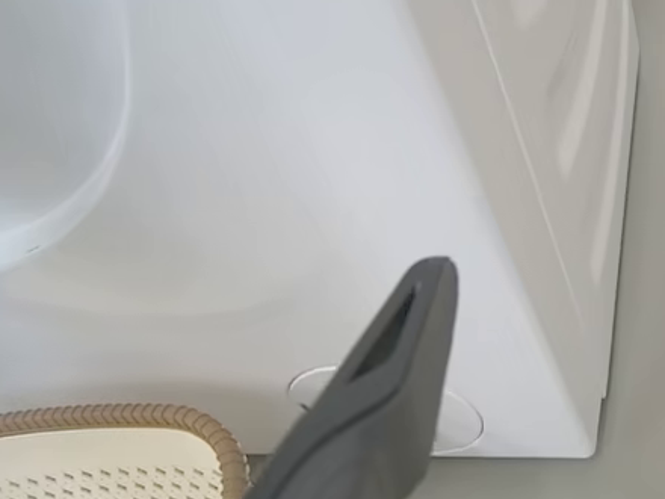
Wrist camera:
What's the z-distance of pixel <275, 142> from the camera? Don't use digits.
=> twenty-eight centimetres
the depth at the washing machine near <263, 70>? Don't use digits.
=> twenty-five centimetres
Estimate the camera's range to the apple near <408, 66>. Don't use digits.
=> apple not found
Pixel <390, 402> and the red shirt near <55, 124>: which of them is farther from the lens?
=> not in this picture
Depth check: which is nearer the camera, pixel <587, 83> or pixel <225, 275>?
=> pixel <225, 275>
